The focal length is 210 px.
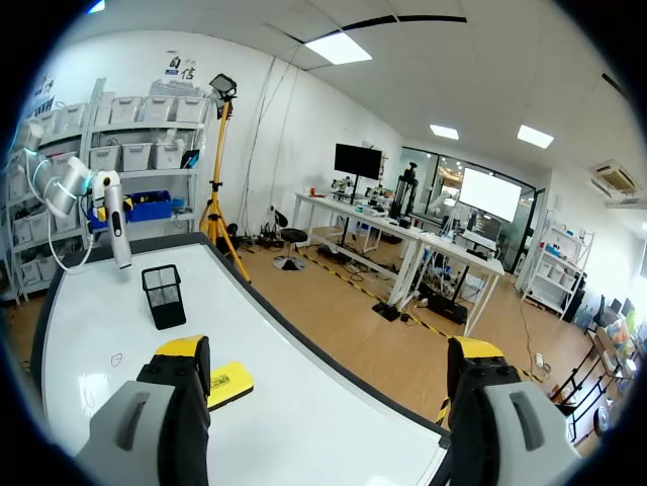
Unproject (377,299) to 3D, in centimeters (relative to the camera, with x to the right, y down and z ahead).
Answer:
(48.8, 51.1, 205.2)

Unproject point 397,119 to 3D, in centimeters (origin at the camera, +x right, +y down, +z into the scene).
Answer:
(155.2, -286.9, 399.2)

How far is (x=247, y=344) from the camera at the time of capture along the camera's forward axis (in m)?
0.344

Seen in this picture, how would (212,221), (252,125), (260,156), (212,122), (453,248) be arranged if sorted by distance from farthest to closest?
(260,156), (252,125), (212,122), (212,221), (453,248)

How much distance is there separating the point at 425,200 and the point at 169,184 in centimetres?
568.4

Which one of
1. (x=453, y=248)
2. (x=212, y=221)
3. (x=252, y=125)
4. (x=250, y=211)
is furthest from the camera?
(x=250, y=211)

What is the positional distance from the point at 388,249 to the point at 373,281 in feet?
4.817

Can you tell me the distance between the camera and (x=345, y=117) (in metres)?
3.430

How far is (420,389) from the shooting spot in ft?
3.473

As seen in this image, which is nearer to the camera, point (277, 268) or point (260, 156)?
point (277, 268)

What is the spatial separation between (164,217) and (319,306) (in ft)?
5.187

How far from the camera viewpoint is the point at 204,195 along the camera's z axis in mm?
2142

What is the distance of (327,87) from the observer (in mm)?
2830

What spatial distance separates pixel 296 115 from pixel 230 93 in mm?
1443

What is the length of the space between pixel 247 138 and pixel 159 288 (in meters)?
2.568

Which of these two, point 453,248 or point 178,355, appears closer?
point 178,355

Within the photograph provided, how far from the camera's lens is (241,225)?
2696 mm

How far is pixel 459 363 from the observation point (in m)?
0.068

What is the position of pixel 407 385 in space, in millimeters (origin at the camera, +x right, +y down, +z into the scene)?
(508, 880, 1094)

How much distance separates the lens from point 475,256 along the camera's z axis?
1476 mm

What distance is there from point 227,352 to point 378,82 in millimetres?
3580

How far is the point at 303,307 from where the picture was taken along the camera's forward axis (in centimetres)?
171.5

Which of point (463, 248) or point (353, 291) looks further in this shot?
point (353, 291)
